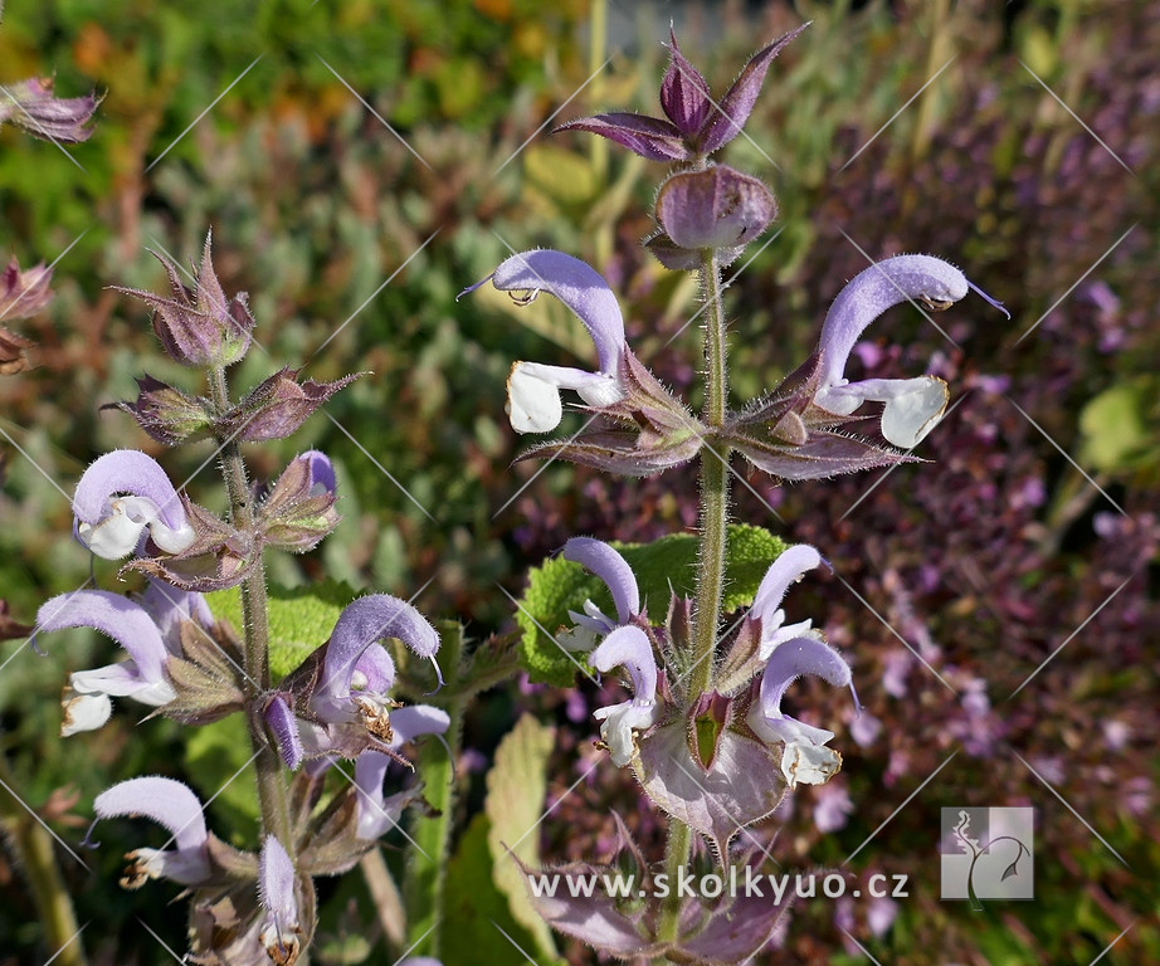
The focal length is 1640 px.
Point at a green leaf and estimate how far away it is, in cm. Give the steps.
Location: (652, 584)
Opposite edges: (521, 629), (780, 538)
Span in pixels = √((780 - 521)² + (629 - 538)²) = 275 px
Actual span ≈ 4.6 cm
Distance from the camera = focal length · actual span / span in pixels = 1640 · 4.6 / 275 = 27.4 cm
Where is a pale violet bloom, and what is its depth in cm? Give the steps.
Location: (859, 313)
Opposite edges: (882, 434), (902, 255)
Span in pixels = √((902 - 882)² + (434 - 255)²) = 180 px
Actual span ≈ 2.7 cm
Distance from the camera = focal length · actual span / span in pixels = 1640 · 2.7 / 180 = 24.6 cm
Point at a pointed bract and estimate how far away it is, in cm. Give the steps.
Location: (199, 317)
Opposite edges: (154, 253), (240, 357)
Span in pixels = √((240 - 154)² + (357 - 253)²) = 135 px
Actual span ≈ 2.0 cm
Distance from the camera = focal length · actual span / span in pixels = 1640 · 2.0 / 135 = 24.3 cm
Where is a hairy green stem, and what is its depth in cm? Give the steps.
Location: (703, 562)
Opposite edges: (668, 940), (713, 255)
Span in pixels = √((713 - 668)² + (940 - 255)²) = 686 px
Actual span ≈ 10.5 cm
Distance from the camera = focal length · actual span / span in pixels = 1640 · 10.5 / 686 = 25.1 cm
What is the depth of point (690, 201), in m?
0.23
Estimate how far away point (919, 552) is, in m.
0.40
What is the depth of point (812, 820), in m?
0.38
